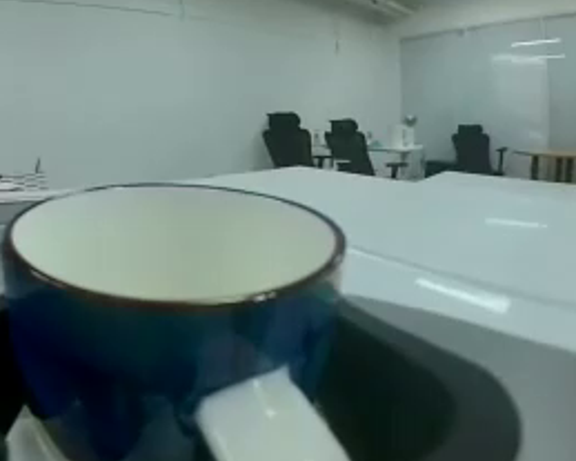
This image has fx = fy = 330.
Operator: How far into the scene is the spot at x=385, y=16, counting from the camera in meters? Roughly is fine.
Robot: About 5.3 metres.
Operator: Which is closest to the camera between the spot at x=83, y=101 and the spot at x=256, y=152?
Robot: The spot at x=83, y=101.
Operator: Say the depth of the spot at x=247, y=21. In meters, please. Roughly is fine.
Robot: About 3.4 metres.
